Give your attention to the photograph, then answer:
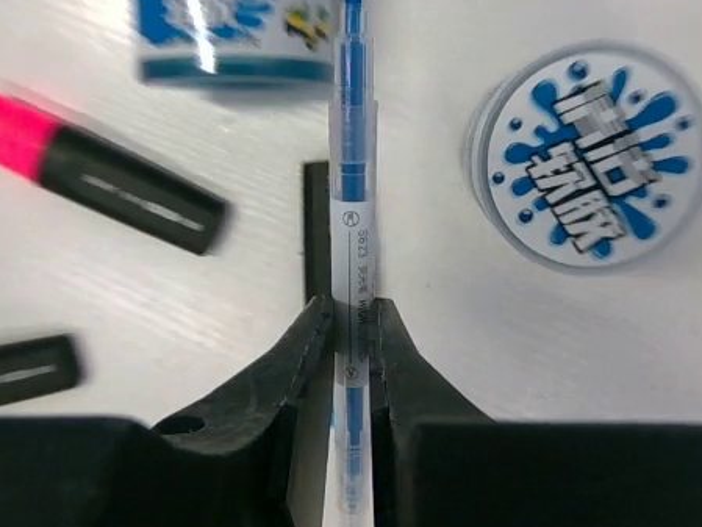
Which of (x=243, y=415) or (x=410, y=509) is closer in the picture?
(x=410, y=509)

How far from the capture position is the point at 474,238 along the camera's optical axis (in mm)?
240

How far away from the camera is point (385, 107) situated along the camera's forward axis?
0.234 metres

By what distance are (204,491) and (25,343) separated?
256mm

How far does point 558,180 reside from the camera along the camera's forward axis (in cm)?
16.5

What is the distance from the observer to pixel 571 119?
161mm

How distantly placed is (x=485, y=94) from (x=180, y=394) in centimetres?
17.8

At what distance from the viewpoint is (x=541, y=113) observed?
0.529 feet

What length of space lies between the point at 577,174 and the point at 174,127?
159mm

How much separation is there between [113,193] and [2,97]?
0.195 feet

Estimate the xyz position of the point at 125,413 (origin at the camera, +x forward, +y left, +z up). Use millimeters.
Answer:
(276, 99, -66)

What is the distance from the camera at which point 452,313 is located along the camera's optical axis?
0.812ft

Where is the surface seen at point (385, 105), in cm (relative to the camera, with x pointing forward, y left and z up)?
(23.4, -1.3, 6.1)

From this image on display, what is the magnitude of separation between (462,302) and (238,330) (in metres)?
0.094

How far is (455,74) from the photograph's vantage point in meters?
0.228

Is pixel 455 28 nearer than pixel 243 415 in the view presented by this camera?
No

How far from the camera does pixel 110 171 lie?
239 mm

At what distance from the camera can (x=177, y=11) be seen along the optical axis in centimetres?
17.4

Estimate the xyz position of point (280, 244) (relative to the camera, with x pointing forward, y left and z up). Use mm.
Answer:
(251, 28, 8)

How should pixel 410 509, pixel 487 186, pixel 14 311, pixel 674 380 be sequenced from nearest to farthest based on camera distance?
1. pixel 410 509
2. pixel 487 186
3. pixel 674 380
4. pixel 14 311

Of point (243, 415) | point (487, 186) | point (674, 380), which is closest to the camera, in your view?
point (243, 415)

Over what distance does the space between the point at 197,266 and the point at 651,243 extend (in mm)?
173

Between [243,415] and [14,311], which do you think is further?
[14,311]
